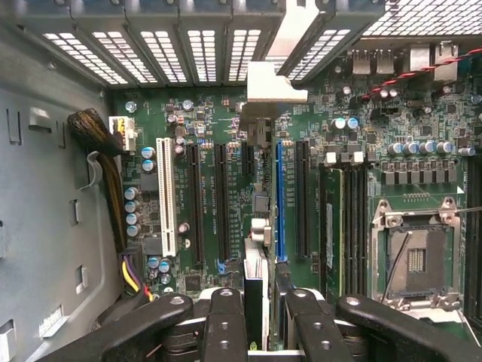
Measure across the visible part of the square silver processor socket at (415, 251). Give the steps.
Real span ~ 7.9 cm
Edges: (415, 209), (415, 304)
Span in the image = 304 - 209 = 95 px
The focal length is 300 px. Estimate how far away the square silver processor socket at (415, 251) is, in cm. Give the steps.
Distance from the camera = focal length * real span / span in the image = 300 * 7.9 / 95 = 24.9 cm
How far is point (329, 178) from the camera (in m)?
0.215
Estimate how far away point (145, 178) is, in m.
0.219
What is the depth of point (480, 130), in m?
0.238
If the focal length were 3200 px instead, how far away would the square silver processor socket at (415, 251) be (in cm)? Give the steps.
Distance from the camera = focal length * real span / span in the image = 3200 * 7.9 / 95 = 266.1 cm
